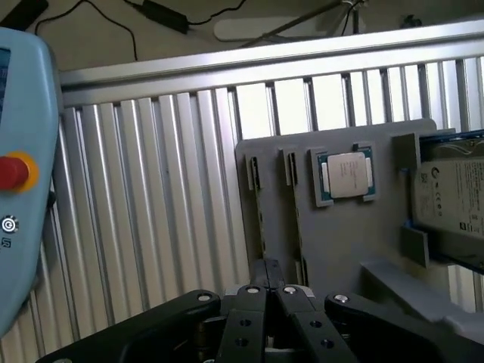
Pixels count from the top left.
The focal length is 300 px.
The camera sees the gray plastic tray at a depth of 30.9 cm.
